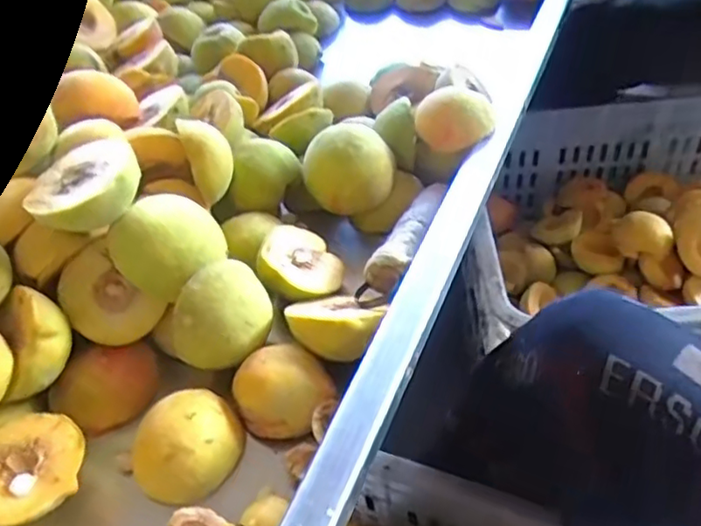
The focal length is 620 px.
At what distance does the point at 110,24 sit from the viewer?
0.606m

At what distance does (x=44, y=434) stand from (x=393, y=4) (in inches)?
22.69

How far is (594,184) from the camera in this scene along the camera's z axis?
0.786 meters

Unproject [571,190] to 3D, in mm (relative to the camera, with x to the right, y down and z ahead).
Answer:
(281, -93, 795)

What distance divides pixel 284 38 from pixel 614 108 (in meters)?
0.426

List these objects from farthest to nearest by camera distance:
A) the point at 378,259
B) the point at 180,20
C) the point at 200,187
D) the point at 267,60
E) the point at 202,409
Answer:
the point at 180,20
the point at 267,60
the point at 200,187
the point at 378,259
the point at 202,409

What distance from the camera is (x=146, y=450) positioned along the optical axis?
0.323 m

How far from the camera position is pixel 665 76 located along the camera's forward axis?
800mm

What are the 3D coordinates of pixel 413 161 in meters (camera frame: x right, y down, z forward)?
(0.048, -0.076, 0.469)

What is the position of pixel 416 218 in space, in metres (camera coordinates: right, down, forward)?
(0.043, -0.029, 0.406)

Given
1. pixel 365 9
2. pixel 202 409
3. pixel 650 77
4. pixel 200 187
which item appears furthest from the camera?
pixel 650 77

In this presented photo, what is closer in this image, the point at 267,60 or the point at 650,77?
the point at 267,60

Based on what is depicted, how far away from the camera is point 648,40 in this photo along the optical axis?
2.424 feet

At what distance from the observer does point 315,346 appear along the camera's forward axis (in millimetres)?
354

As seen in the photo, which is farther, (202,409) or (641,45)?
(641,45)

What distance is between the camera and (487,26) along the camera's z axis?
669 mm

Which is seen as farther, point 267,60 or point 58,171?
point 267,60

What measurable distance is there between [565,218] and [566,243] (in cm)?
3.5

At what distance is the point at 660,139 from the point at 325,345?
656 millimetres

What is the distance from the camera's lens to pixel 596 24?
75.4cm

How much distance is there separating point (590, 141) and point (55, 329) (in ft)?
2.224

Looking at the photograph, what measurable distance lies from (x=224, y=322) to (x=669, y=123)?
68.5 cm

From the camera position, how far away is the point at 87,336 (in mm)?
364
